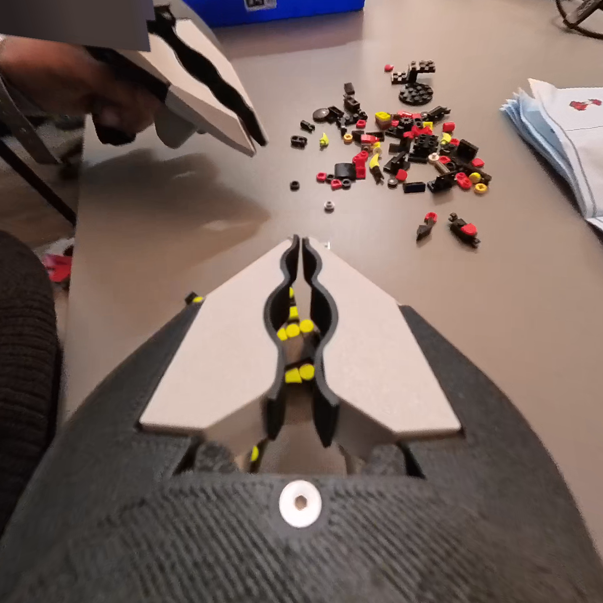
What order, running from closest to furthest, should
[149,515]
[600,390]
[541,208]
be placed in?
[149,515], [600,390], [541,208]

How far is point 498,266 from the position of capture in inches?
8.60

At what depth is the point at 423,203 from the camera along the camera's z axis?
0.816ft

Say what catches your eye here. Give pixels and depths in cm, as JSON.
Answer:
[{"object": "spider", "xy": [294, 330], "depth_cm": 19.1}]

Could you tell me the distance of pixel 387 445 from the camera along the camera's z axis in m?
0.07

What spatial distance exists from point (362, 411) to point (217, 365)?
0.108ft

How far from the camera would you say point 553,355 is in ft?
0.62

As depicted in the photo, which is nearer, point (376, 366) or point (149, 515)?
point (149, 515)

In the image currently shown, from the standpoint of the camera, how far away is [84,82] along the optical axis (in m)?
0.22

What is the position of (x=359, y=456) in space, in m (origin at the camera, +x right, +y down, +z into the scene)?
(0.013, 0.033, 0.077)

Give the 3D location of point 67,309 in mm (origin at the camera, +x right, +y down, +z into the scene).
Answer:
(-161, 5, 237)

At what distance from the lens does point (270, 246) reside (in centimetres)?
24.5

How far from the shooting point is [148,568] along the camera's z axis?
0.155ft

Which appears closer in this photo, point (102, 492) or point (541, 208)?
point (102, 492)

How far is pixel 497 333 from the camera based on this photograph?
19.9 centimetres

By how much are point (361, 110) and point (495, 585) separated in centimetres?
33.8

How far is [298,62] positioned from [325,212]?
228 mm

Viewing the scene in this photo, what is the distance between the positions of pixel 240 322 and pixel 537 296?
198mm
